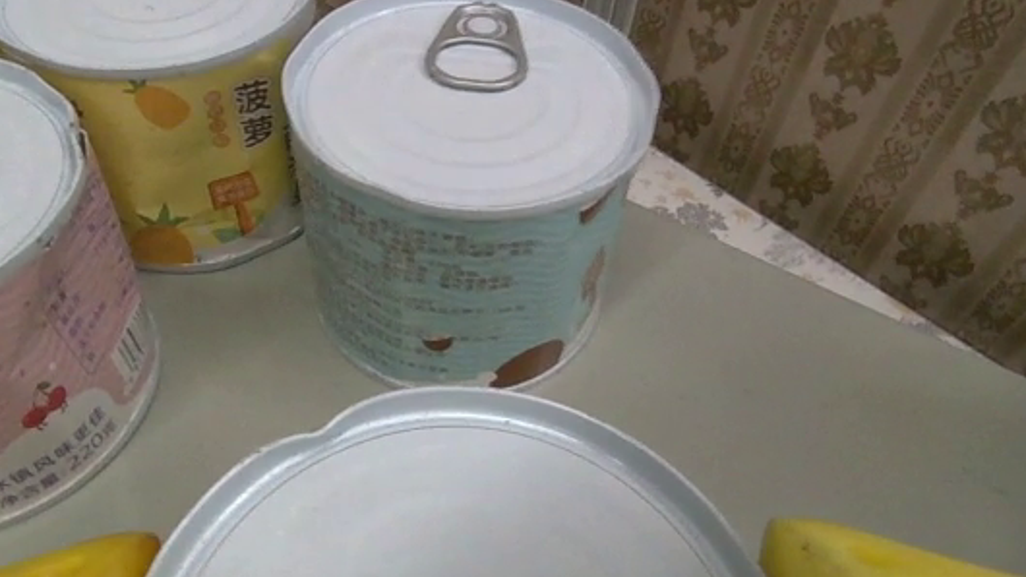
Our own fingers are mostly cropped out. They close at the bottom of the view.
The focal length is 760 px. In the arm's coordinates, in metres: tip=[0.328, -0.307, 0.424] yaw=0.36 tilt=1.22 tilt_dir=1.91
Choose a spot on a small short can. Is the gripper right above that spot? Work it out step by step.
Small short can: pixel (452, 568)
Where the gripper would land: (462, 563)
Error right in the image ~ -0.002 m
Error up in the image ~ -0.005 m
Image right, in the arm's axes = (cos(yaw), sin(yaw)) = (cos(0.36), sin(0.36)) = (0.936, 0.352)
Image up, in the arm's axes = (-sin(yaw), cos(yaw)) = (-0.352, 0.936)
Move = error right * image right + error up * image up = -0.002 * (0.936, 0.352) + (-0.005) * (-0.352, 0.936) = (0.000, -0.005) m
Goal = tip + move = (0.328, -0.307) + (0.000, -0.005) = (0.328, -0.312) m
Length of the move = sqrt(0.000**2 + (-0.005)**2) = 0.005 m
Lined up (within 0.02 m)? 0.005 < 0.02, so yes
